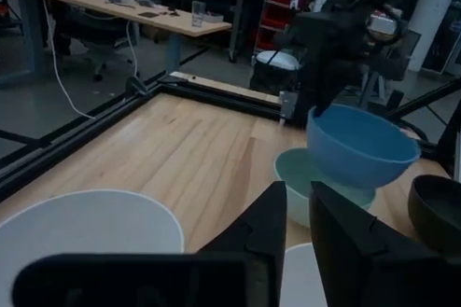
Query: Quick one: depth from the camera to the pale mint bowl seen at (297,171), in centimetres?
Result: 49.1 cm
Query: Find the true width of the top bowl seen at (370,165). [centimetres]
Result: 12.7 cm
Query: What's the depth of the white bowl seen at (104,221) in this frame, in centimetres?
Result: 31.5 cm
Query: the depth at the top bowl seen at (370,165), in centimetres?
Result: 34.2 cm
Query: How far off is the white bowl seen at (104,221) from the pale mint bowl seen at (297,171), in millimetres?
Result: 280 mm
